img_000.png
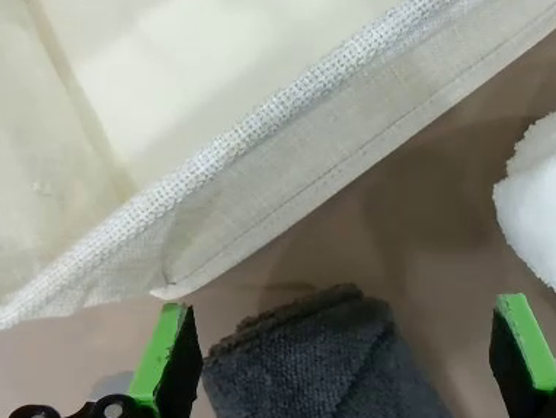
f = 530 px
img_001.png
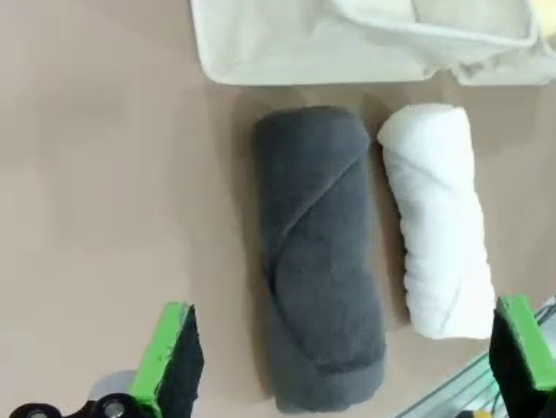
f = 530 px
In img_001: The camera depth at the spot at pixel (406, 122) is 43.1 cm.
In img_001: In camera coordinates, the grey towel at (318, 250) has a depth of 34.4 cm.
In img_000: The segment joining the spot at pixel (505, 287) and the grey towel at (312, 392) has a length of 10.7 cm.
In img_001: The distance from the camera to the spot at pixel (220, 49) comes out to 36.1 cm.
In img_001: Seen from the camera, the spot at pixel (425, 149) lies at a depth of 42.2 cm.
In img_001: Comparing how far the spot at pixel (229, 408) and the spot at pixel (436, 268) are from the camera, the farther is the spot at pixel (436, 268).
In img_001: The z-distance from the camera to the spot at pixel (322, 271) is 34.3 cm.
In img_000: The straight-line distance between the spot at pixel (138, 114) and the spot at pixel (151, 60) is 2.9 cm.
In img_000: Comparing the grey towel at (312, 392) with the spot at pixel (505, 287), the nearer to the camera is the grey towel at (312, 392).
